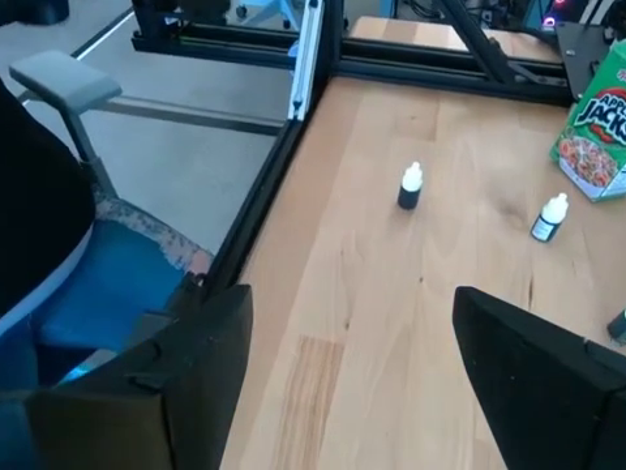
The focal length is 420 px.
* **the surface at (x=582, y=355) or the surface at (x=621, y=102) in front:** The surface at (x=582, y=355)
* **camera-to-surface at (x=479, y=97) distance:** 0.525 m
* **the surface at (x=166, y=347) observed depth:** 0.071 m
* **the surface at (x=468, y=270) distance from lens:** 0.355 m
* **estimated depth of the surface at (x=601, y=187):** 0.389 m
* **distance from camera to the surface at (x=387, y=26):** 0.644 m
